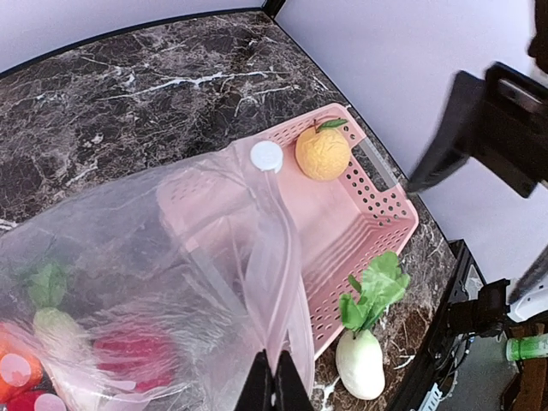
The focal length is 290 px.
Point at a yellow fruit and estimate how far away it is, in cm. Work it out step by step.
Position in the image: (322, 153)
Edges: (295, 152), (350, 156)
Span in pixels = √((350 − 295)² + (156 − 152)²) = 55 px
Actual span ≈ 7.5 cm
Depth = focal length × actual span / span in pixels = 290 × 7.5 / 55 = 39.5 cm
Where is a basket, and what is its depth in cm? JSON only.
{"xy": [348, 222], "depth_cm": 42.6}
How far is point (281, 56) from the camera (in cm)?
51.6
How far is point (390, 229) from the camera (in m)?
0.405
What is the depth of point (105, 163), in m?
0.299
